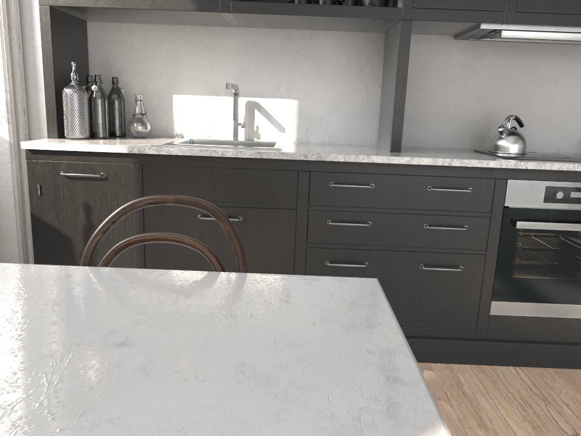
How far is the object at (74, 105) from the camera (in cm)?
234.0
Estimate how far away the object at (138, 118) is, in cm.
260.5
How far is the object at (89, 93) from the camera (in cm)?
255.5
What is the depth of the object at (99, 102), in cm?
246.2
